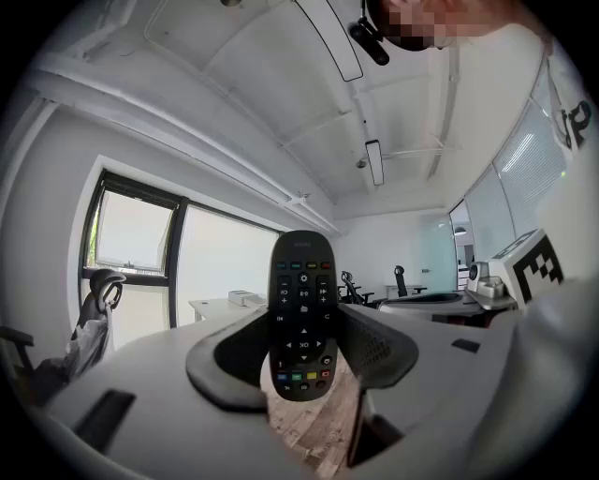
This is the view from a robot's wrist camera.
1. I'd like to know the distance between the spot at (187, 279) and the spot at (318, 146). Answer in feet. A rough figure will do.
10
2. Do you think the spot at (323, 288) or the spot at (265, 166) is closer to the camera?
spot at (323, 288)
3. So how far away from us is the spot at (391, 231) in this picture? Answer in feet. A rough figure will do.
11
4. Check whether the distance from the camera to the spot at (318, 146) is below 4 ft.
nope
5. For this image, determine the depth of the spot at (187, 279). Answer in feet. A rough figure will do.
4
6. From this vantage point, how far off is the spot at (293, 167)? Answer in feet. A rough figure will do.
8
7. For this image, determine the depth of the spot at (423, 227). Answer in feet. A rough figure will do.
9
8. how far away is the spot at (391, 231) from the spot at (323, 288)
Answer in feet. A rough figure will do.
13
